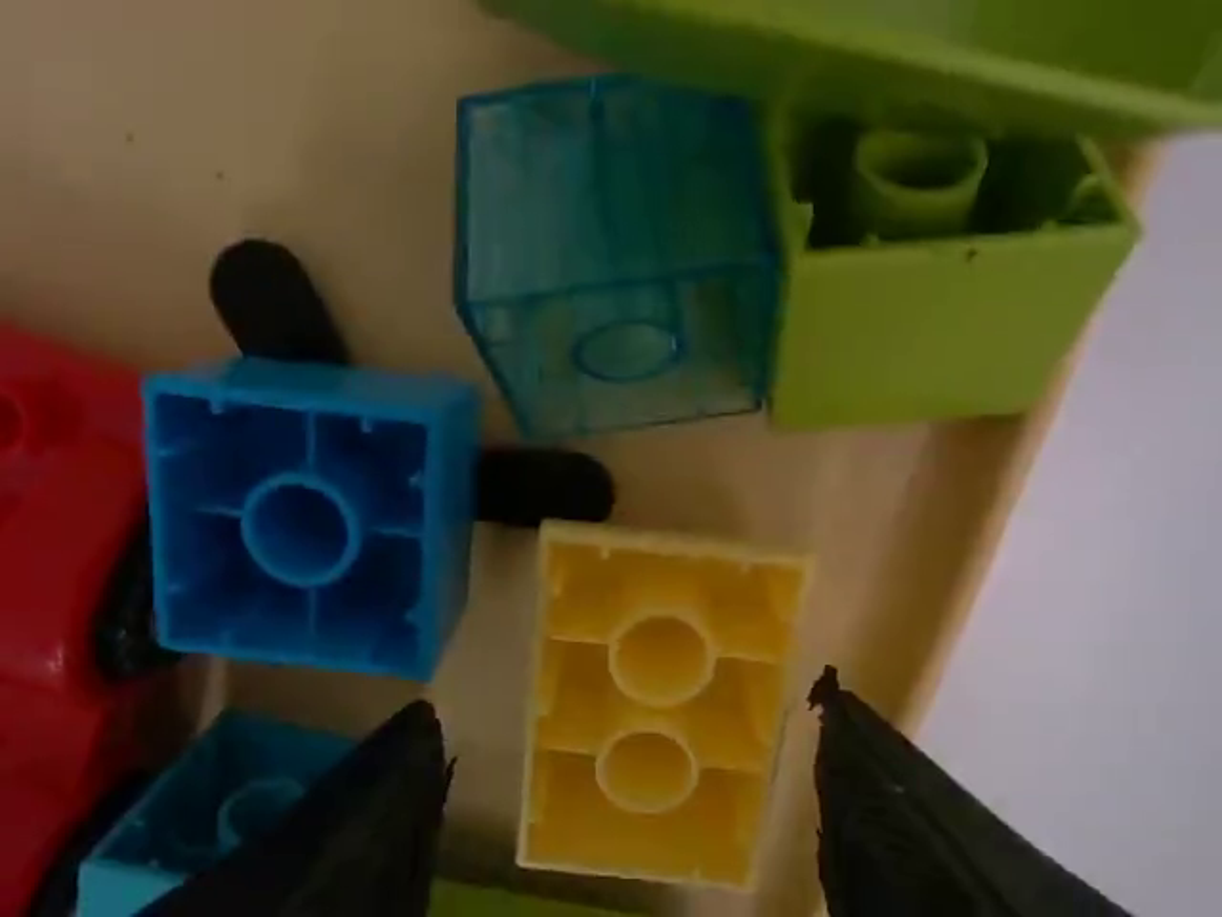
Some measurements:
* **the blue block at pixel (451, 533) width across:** 3.6 cm
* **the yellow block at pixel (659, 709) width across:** 3.2 cm
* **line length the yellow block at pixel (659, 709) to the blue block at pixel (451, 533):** 3.4 cm
